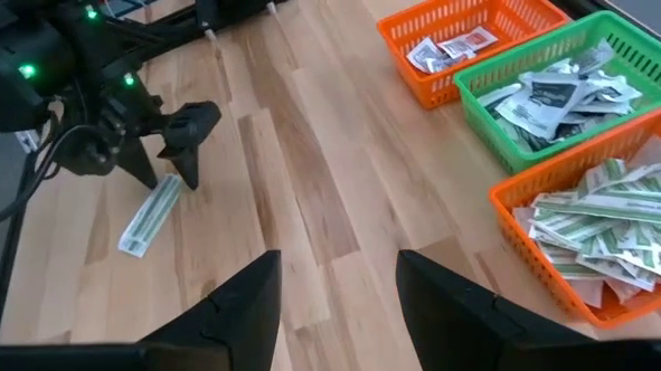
Would a leftward swipe starting at the green-and-white strip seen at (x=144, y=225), as seen by the camera, head toward the white packet seen at (x=538, y=106)?
no

If the green-and-white strip is the target, is a rightward correction in the camera view the wrong move?
yes

To slip past the white packet seen at (x=538, y=106) without contact, should the gripper travel along the right or left part of the frame?
left

